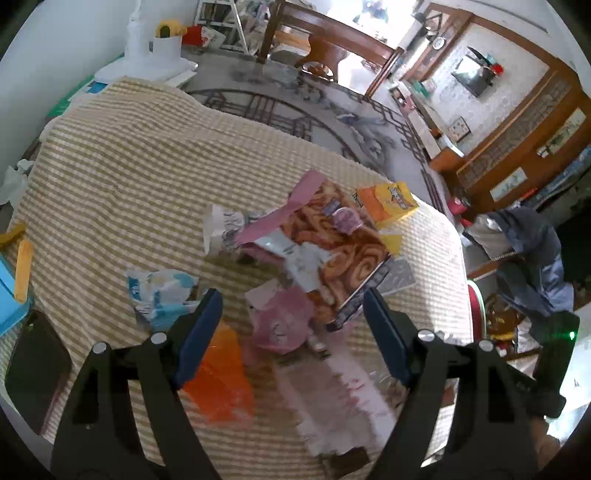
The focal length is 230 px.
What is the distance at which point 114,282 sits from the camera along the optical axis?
0.556 feet

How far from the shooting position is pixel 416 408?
0.134ft

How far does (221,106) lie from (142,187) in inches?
8.37

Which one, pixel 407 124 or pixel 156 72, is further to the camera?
pixel 407 124

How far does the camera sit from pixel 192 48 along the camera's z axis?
444 mm

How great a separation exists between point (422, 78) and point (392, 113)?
12.112 feet

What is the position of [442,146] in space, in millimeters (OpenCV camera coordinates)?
(1723, -988, 2096)

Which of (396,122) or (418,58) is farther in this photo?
(418,58)

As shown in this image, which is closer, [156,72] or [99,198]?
[99,198]

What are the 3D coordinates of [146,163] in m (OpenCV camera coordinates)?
(-0.185, -0.085, 0.233)

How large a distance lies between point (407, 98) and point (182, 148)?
368.5cm

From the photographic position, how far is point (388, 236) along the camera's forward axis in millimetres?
248

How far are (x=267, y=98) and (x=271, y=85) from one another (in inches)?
2.80

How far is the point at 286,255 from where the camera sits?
0.507 feet

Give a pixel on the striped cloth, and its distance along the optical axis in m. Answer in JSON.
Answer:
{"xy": [129, 177], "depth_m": 0.220}

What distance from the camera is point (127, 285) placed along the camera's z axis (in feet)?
0.573

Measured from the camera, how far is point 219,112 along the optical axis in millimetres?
327

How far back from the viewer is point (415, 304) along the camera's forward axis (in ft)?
0.954

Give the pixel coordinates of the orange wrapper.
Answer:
[218, 384]
